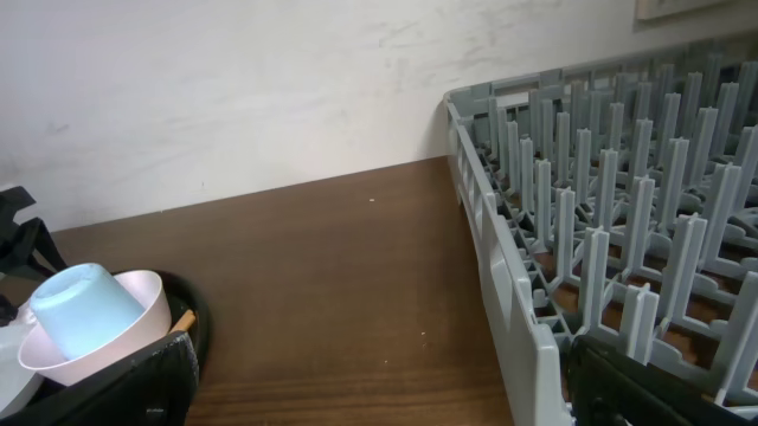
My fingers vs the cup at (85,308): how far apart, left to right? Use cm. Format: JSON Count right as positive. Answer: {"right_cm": -24.8}
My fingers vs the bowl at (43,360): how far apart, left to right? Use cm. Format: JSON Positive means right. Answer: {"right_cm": -28.4}
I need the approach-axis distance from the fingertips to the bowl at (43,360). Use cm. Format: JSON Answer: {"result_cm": 16.8}
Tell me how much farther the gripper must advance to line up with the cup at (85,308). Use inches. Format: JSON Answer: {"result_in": 7.4}
